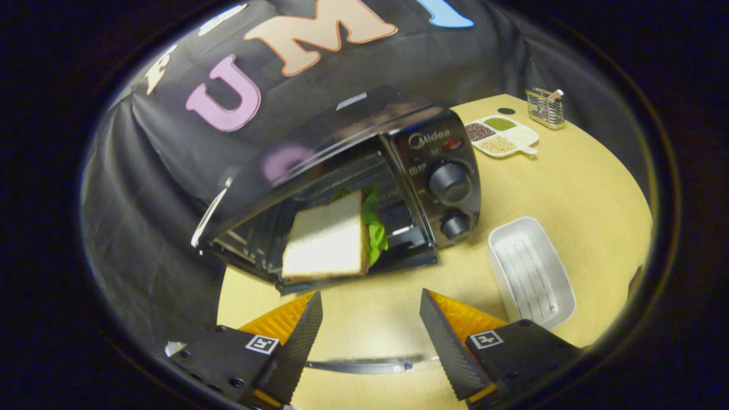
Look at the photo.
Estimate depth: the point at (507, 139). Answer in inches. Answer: 11.6 inches or so.
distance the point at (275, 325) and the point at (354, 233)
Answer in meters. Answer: About 0.117 meters apart.
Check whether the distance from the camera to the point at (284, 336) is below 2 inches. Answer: no
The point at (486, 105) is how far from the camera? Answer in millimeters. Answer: The camera is 433 millimeters from the point at (486, 105).
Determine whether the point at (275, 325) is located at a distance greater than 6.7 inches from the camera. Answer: no
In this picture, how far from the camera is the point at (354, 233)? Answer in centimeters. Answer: It's 18.1 centimeters away.
